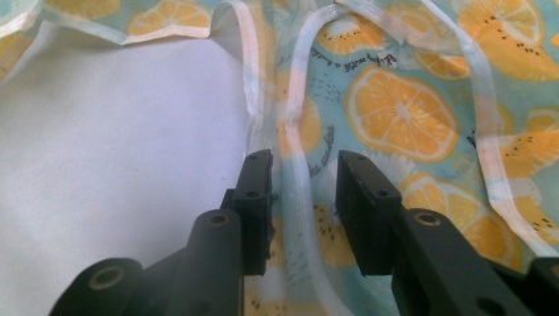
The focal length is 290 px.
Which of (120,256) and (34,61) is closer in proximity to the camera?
(120,256)

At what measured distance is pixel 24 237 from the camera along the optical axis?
105 millimetres

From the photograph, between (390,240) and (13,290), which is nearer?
(390,240)

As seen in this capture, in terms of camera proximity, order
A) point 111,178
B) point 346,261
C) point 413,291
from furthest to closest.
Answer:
point 111,178 > point 346,261 > point 413,291

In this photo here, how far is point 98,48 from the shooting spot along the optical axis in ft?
0.501

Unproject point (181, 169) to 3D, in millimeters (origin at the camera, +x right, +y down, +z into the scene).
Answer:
(-40, 5, 117)

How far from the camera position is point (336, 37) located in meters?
0.151

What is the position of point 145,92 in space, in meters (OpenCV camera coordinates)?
(-0.064, -0.031, 0.137)

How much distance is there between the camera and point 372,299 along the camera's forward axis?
0.081 metres

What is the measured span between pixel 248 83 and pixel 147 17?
84mm

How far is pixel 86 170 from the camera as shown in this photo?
0.118m

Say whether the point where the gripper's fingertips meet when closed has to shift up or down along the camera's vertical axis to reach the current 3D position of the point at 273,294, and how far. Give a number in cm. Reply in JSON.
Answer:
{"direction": "down", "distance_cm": 3.2}

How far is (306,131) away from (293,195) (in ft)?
0.103

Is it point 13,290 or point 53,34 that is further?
point 53,34

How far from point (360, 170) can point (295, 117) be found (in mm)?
38

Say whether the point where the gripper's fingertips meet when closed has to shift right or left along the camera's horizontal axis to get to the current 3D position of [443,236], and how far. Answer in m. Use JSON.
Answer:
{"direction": "right", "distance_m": 0.026}

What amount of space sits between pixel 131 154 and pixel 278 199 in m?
0.071

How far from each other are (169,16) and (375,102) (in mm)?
123

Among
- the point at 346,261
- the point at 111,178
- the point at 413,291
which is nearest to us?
the point at 413,291

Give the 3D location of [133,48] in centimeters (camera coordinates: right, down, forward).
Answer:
(-7.8, -5.9, 15.4)

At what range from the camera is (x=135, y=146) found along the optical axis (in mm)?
123

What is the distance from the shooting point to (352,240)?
8.0 cm

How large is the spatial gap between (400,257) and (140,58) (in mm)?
151

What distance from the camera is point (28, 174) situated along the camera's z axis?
116mm

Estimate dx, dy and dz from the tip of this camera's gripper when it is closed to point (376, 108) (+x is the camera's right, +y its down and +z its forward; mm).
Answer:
(36, -29, 21)

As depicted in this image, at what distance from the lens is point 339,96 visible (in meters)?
0.135

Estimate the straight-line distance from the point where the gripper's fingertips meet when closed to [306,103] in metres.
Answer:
0.030
